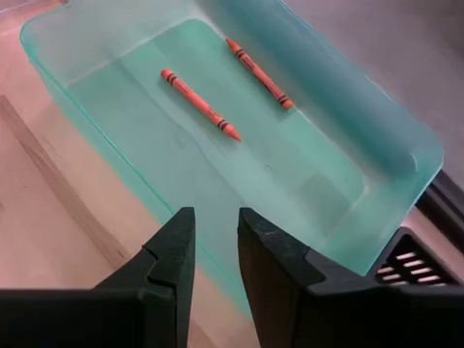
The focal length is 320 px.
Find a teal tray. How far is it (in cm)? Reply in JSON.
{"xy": [333, 165], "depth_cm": 28.0}
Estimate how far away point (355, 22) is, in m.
1.68
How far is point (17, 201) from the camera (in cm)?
21.9
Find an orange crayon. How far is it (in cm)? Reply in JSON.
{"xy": [169, 76], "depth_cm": 27.2}
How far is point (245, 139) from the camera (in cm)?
27.3
